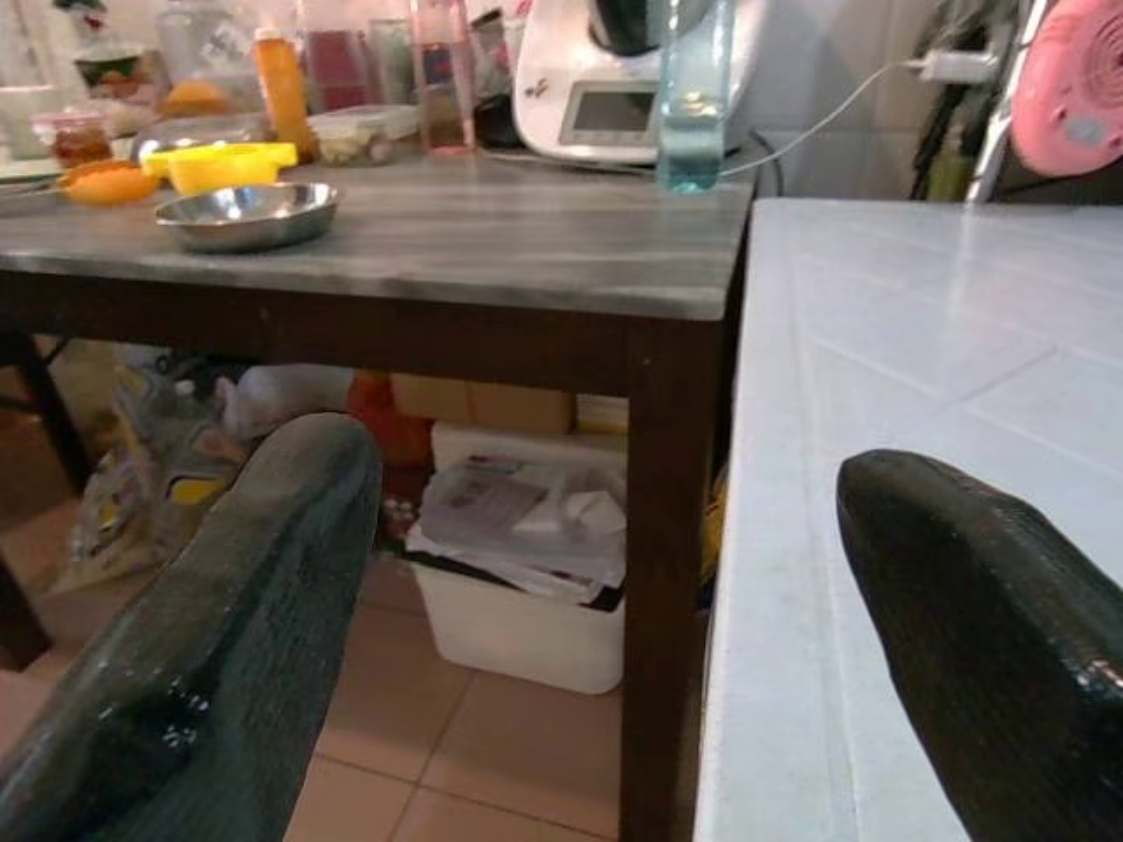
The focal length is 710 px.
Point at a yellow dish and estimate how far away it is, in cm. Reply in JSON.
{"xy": [220, 164], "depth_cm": 67.2}
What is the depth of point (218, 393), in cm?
128.4
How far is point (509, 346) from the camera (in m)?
0.520
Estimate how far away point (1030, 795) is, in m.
0.065
